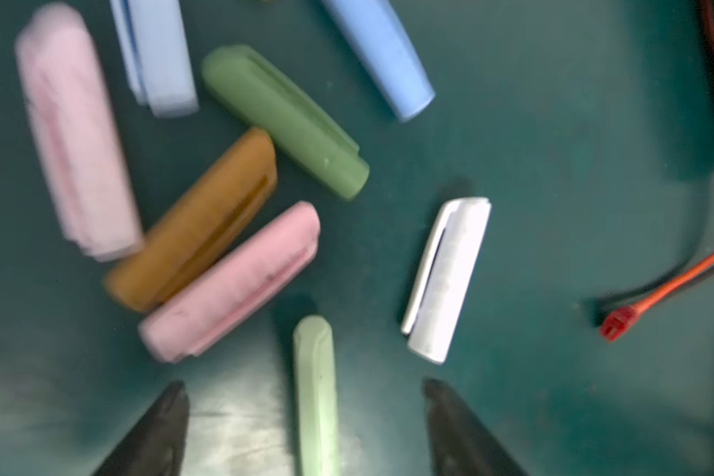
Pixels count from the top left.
Query: To aim at the pale green cap at (318, 420), where should the TCP go, across and up or down?
Result: right by 0.5 cm, then down by 2.2 cm
Query: Along the tool's pointing axis, how far past the tip is the pale green cap at (318, 420)?
Result: about 1.2 cm
